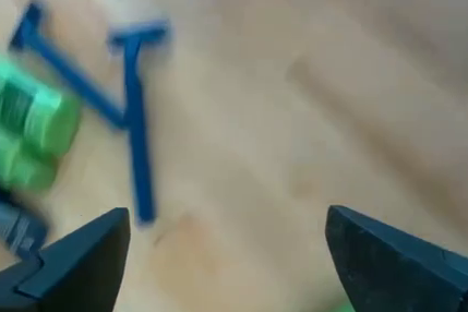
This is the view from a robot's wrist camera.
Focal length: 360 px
Operator: Lateral offset, tool tip to the green bottle seen at 19,102 (metres)? Return JSON. Use signs: + is left.
Robot: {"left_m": 0.126}
Operator: What distance along the pointing axis separates the jaws from the green bottle seen at 19,102 (metres)? Return JSON.
Robot: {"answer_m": 0.126}
